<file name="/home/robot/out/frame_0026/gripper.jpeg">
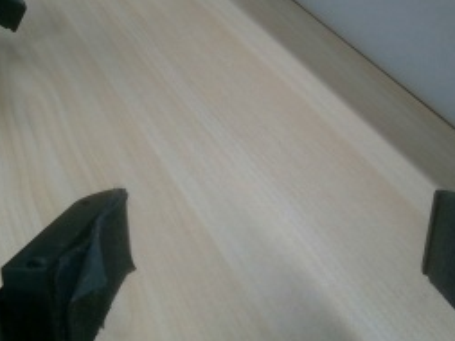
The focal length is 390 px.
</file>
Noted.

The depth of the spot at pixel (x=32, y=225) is 182 mm.
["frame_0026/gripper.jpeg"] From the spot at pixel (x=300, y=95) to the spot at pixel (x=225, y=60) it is 53 mm.
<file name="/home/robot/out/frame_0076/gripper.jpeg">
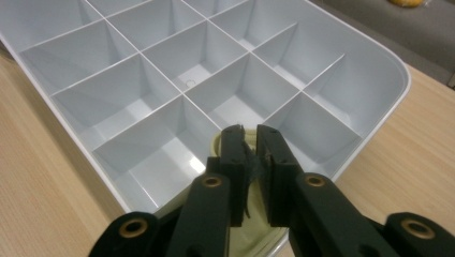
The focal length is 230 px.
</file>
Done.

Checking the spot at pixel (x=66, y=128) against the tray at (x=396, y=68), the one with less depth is the spot at pixel (x=66, y=128).
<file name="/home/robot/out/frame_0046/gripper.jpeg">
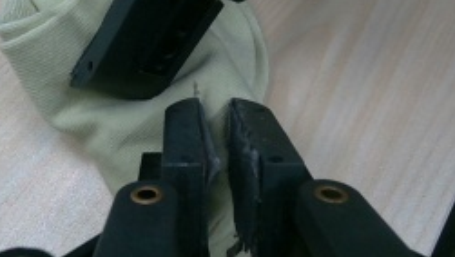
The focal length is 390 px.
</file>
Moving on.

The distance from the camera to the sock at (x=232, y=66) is 117 mm.
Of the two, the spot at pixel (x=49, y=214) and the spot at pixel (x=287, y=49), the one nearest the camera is the spot at pixel (x=49, y=214).
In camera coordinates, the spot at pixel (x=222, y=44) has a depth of 118 mm.
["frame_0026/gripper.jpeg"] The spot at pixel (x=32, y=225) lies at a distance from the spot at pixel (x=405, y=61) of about 194 mm.
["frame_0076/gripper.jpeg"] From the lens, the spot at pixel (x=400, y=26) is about 1573 mm away.
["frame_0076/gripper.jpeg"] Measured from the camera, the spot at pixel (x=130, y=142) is 180 mm away.
